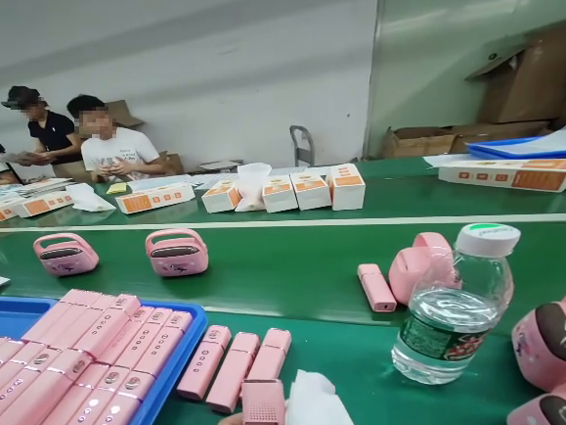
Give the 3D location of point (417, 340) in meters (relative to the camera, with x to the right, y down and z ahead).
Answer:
(0.127, 0.162, 0.295)

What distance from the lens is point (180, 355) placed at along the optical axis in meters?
0.31

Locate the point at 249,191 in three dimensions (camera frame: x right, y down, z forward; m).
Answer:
(-0.109, -0.080, 0.988)

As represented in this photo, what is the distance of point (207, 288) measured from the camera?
1.932 feet

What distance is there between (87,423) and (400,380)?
0.34 m

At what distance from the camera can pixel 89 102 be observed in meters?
1.60

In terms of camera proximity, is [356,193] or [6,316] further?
[356,193]

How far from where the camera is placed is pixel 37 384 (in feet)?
0.78

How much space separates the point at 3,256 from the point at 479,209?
1.73 m

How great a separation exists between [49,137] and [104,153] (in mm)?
752

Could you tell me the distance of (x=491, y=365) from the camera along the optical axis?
1.160ft

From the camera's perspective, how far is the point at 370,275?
1.666ft

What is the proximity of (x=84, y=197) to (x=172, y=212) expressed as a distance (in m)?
0.39

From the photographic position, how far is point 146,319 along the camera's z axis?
14.56 inches

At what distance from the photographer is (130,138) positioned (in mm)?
1792

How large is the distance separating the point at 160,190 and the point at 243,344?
874mm

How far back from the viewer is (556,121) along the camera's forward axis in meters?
2.62

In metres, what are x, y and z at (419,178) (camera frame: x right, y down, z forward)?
(0.413, -0.123, 1.141)

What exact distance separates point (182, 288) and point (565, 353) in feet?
1.74
